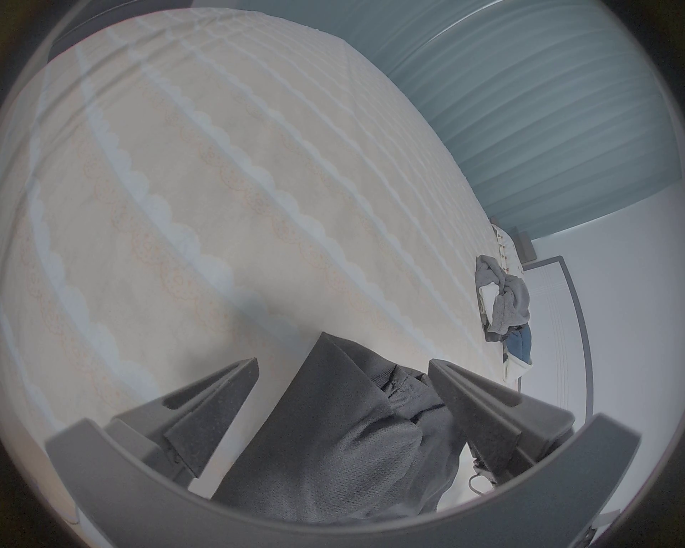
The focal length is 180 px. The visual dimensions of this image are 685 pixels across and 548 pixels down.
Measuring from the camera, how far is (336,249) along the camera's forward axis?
16.0 cm

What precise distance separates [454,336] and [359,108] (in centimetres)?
44.2

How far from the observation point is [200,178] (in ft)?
0.339

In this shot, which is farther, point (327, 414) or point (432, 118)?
point (432, 118)

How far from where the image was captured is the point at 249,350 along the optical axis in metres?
0.101

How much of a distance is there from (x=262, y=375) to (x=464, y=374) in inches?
4.34

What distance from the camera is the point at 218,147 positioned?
11.4cm

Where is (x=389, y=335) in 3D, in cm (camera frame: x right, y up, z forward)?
(4.8, -6.0, 17.5)

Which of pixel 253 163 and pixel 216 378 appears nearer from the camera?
pixel 216 378

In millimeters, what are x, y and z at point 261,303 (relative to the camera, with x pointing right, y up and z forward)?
(-51, -19, 113)

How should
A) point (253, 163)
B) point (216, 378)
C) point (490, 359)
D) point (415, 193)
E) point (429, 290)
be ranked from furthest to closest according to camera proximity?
point (490, 359) → point (415, 193) → point (429, 290) → point (253, 163) → point (216, 378)

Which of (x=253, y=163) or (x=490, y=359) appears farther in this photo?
(x=490, y=359)

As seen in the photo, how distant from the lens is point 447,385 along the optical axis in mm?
70

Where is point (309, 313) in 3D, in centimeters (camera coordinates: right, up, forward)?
(-2.3, -2.8, 13.1)

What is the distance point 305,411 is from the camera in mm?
96

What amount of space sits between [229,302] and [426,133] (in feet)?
2.877

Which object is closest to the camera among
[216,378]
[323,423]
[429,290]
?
[216,378]

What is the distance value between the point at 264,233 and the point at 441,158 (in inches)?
30.00

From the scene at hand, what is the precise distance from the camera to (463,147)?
0.980 m

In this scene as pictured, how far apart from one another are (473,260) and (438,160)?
38.2 centimetres

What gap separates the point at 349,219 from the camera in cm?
18.0

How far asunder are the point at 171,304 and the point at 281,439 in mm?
99

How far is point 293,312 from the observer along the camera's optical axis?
124 mm
